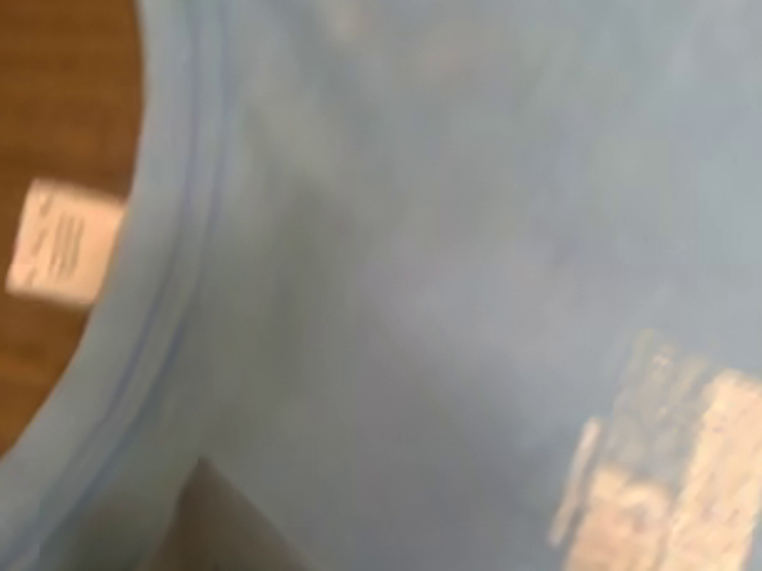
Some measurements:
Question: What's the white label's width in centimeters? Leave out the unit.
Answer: 2

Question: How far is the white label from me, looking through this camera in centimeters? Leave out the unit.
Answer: 20

